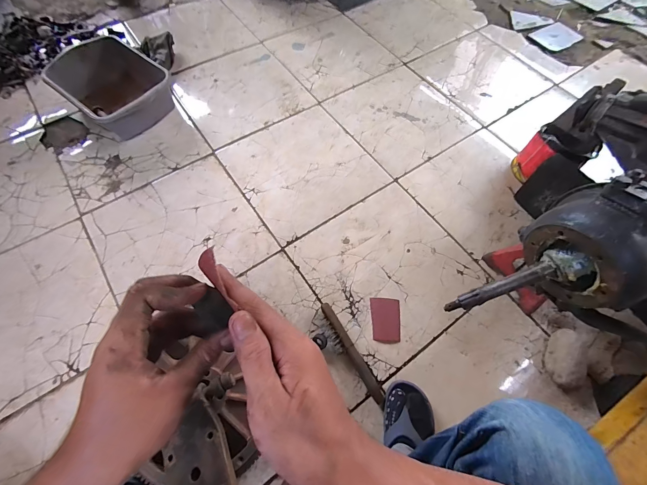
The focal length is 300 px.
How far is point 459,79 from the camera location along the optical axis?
1.125 meters

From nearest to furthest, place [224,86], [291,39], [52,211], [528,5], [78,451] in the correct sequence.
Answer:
[78,451] → [52,211] → [224,86] → [291,39] → [528,5]

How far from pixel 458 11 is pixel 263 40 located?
85.0 cm

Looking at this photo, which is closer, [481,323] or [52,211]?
[481,323]

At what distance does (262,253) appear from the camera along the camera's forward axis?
0.797 metres

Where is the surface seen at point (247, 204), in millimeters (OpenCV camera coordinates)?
(-218, -109, 863)

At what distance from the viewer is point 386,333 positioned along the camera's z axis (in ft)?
2.343

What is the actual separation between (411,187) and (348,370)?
0.549 m

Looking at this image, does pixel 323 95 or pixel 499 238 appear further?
pixel 323 95

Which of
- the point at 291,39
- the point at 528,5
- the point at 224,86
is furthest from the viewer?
the point at 528,5

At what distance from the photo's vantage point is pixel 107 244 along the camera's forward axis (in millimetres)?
800

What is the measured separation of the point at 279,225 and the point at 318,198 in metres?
0.141

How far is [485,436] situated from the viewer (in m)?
0.278

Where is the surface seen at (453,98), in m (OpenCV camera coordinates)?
(0.470, -0.519, 1.088)

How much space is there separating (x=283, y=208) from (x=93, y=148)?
648mm

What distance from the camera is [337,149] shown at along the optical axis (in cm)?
95.9

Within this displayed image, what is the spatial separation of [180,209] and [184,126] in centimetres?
31.0

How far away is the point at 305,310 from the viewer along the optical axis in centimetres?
73.4

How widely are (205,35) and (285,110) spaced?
1.706ft

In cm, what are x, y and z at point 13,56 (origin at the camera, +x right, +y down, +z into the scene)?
(-106.2, -63.8, 103.1)

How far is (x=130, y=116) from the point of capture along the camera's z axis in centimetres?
91.3

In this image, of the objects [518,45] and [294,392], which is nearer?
[294,392]

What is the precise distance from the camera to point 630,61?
3.831 ft
